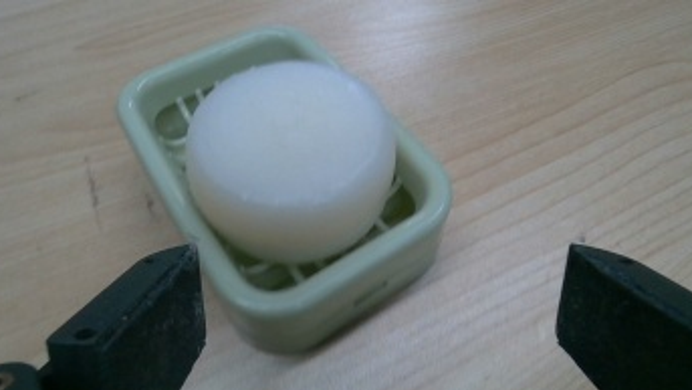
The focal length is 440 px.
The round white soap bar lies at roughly 5 in from the camera.
